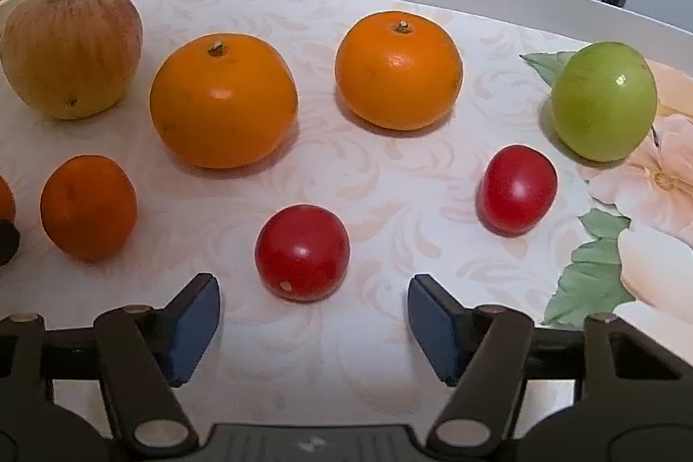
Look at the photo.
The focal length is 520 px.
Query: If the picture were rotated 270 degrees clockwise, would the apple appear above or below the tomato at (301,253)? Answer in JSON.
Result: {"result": "below"}
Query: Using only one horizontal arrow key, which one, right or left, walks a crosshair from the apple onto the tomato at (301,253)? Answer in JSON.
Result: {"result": "right"}
